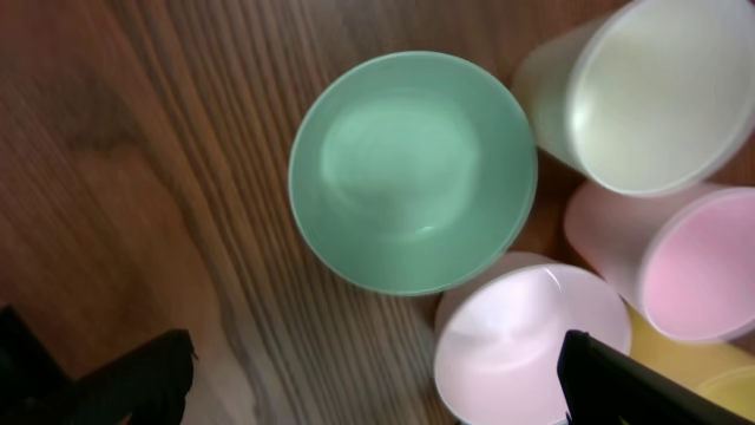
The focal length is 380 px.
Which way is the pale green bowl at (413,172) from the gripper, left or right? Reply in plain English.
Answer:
It's right for the pale green bowl.
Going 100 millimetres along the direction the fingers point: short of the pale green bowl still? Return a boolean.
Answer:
true
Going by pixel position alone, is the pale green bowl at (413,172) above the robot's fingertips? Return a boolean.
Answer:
True.
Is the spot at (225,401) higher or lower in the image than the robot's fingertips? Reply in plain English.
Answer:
In the image, the spot at (225,401) appears lower than the robot's fingertips.
